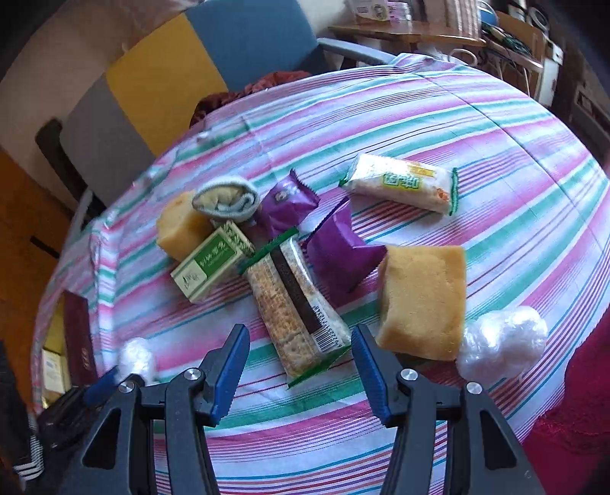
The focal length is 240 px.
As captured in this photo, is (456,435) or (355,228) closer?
(456,435)

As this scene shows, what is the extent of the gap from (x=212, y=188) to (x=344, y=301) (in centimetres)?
13.9

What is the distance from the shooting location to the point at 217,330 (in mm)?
191

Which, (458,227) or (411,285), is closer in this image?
(411,285)

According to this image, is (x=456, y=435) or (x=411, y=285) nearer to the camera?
(x=456, y=435)

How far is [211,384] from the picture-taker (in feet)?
0.24

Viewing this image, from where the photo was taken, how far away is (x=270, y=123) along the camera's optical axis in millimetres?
310

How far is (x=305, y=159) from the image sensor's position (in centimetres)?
25.3

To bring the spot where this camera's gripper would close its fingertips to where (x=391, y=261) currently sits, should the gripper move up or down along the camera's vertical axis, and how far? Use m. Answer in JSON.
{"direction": "up", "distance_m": 0.039}

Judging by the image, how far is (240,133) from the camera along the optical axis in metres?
0.32

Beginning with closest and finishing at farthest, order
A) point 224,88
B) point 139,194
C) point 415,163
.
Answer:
point 415,163
point 139,194
point 224,88

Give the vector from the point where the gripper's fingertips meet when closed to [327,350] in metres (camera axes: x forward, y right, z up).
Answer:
(0.008, 0.016, -0.015)

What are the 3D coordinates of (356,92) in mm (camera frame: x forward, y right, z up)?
(296, 92, 281)

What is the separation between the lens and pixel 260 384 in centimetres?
16.0

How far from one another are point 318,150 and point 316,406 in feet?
0.86

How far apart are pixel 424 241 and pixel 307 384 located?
0.14 meters

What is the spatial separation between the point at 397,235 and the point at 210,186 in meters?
0.16

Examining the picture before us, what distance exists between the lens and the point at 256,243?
0.22m

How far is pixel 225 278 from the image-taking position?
0.642 ft

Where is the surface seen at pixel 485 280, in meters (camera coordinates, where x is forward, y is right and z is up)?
(0.141, 0.145, -0.012)

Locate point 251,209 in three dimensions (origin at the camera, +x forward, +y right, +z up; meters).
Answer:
(0.188, -0.040, 0.047)

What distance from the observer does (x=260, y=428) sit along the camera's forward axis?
0.468 ft

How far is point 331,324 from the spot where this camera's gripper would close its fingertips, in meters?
0.02

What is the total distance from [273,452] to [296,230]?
7.10 inches

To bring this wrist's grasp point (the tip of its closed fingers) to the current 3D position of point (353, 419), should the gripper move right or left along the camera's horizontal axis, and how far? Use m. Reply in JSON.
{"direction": "right", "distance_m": 0.035}

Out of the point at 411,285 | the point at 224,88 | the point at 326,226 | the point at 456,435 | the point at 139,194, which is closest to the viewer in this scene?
the point at 456,435

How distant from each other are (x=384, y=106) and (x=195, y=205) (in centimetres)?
29.0
